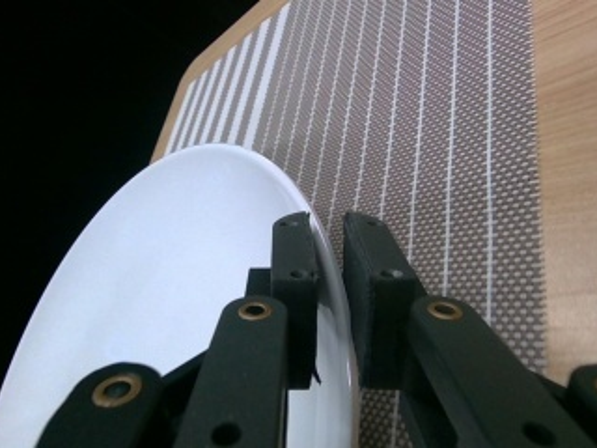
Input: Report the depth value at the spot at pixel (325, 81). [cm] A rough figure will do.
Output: Maybe 21 centimeters.
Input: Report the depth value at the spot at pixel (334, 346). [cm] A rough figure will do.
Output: Maybe 9 centimeters.
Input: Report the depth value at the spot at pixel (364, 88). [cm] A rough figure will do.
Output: Maybe 18 centimeters.
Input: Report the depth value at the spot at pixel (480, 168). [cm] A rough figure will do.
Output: Maybe 12 centimeters.
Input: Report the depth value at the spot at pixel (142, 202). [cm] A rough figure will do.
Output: Maybe 21 centimeters.
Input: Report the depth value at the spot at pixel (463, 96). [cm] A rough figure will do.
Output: Maybe 14 centimeters.
